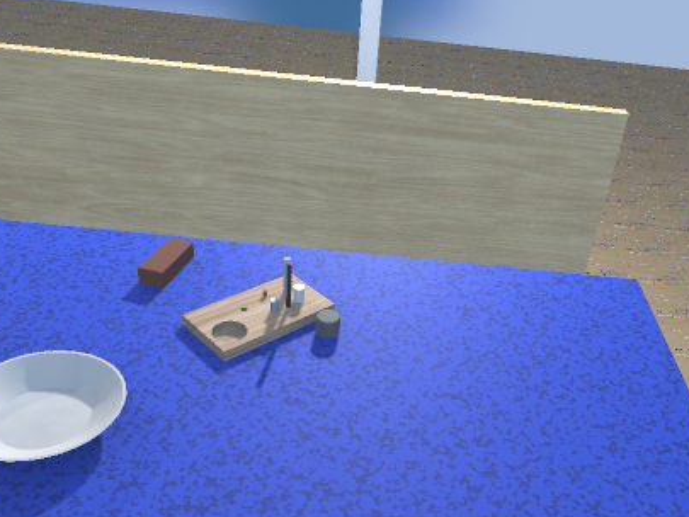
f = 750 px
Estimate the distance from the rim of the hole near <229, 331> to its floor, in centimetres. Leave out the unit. 1
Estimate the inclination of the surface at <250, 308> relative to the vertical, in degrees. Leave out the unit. 89
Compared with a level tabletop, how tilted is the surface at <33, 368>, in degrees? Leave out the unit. 36
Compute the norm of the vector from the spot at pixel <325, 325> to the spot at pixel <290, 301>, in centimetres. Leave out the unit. 5
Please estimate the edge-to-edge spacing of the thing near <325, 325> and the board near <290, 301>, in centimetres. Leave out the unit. 1
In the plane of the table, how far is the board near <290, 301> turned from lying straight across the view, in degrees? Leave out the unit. 40
